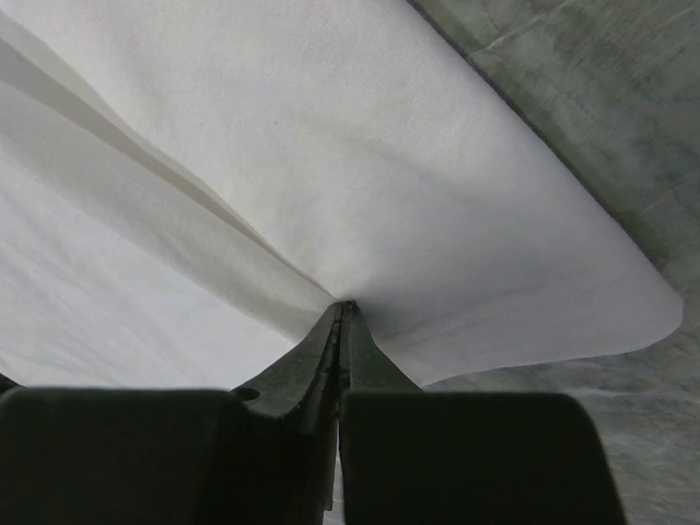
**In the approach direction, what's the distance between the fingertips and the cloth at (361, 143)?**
Close to 0.9 cm.

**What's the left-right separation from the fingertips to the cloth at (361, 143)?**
For the cloth at (361, 143): 0.6 cm to the right.

